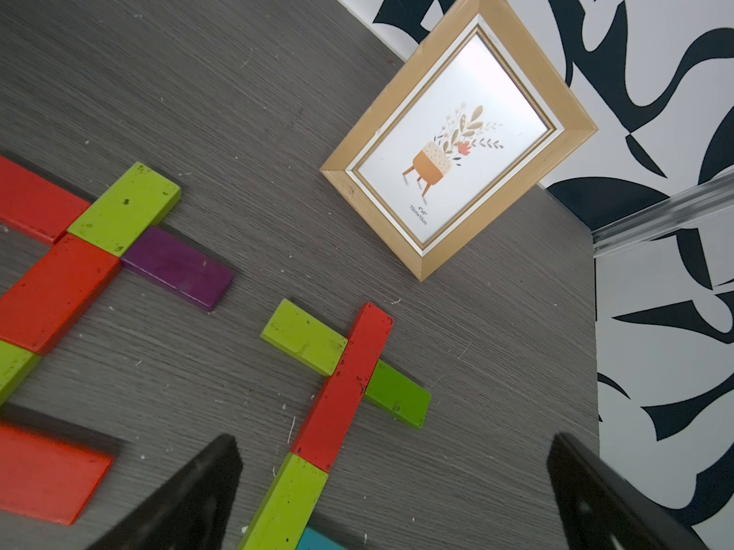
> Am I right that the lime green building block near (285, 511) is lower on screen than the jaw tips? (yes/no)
Yes.
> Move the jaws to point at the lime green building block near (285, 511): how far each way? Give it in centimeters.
Needs 7.3cm left and 13.0cm down to point at the lime green building block near (285, 511).
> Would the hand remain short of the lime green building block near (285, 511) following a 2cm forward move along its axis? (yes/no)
Yes
